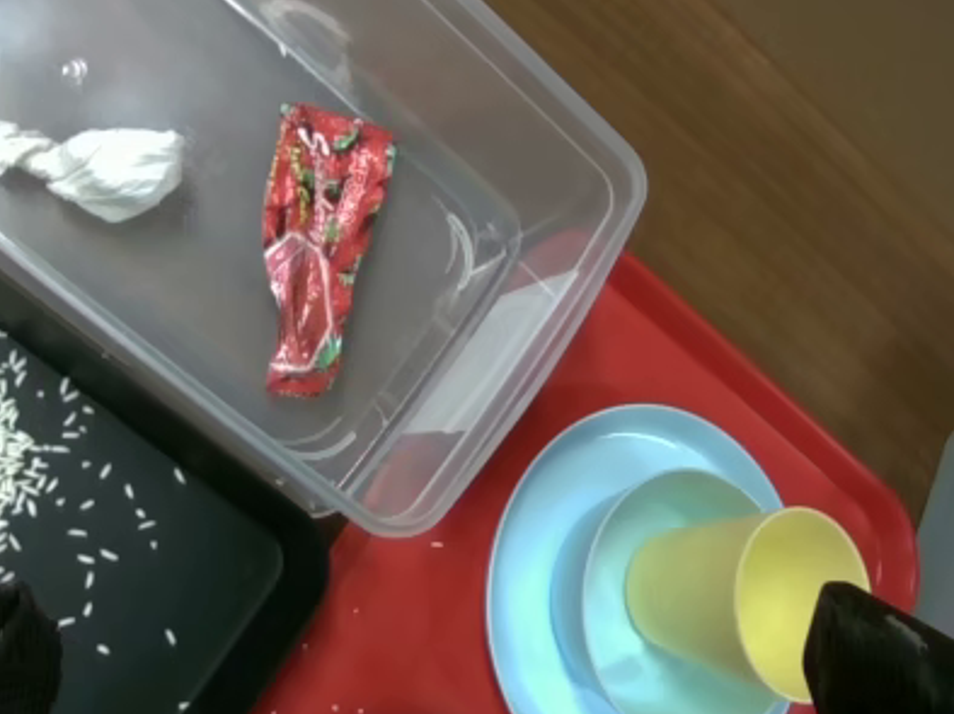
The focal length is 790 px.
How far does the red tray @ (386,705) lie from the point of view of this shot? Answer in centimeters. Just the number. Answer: 33.3
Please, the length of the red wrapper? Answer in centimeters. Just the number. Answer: 13.2
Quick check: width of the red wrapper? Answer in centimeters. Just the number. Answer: 4.2
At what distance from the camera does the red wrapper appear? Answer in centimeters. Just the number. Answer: 35.8
